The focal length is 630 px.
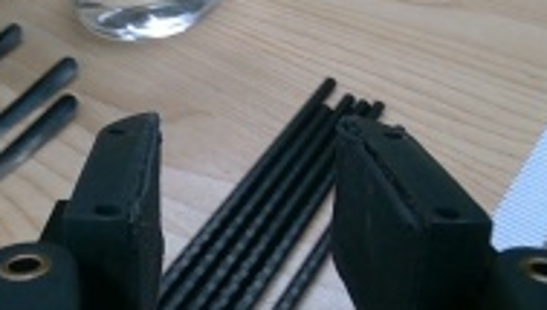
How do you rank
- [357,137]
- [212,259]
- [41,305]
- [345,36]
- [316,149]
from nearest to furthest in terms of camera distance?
[41,305]
[357,137]
[212,259]
[316,149]
[345,36]

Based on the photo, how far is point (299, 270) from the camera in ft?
0.572

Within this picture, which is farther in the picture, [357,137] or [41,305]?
[357,137]

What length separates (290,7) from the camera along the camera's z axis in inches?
9.80

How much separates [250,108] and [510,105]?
0.276 feet

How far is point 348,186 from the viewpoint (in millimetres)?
90

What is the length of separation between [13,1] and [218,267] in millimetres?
162

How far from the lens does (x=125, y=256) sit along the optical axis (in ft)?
0.236

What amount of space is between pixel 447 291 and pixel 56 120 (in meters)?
0.171

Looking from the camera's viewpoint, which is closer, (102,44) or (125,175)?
(125,175)

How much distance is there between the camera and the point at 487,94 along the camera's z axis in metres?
0.217

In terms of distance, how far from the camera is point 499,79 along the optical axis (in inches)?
8.70

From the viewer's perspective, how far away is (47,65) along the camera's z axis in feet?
0.764

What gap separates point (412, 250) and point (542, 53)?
0.181 metres

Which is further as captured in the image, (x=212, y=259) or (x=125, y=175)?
(x=212, y=259)

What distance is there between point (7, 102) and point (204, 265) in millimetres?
103

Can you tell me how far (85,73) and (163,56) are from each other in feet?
0.098

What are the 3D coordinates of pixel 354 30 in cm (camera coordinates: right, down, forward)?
(2.9, -4.6, 23.9)

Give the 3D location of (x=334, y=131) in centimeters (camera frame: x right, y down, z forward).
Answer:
(1.9, -0.7, 20.7)

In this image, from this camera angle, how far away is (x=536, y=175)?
19.5 centimetres

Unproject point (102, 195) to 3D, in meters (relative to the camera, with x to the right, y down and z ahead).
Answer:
(-0.021, 0.005, 0.075)

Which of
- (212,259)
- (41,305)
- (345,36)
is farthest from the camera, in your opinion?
(345,36)

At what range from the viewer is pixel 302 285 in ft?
0.562
